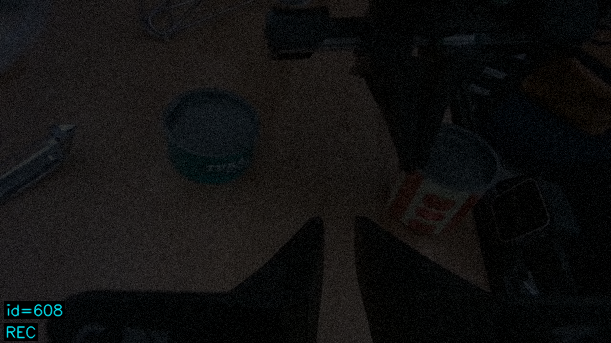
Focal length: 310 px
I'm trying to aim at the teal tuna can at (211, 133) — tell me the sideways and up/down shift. left 7.7 cm and up 0.9 cm
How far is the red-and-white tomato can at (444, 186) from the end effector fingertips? roughly 11.8 cm
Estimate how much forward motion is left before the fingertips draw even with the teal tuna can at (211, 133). roughly 11.3 cm
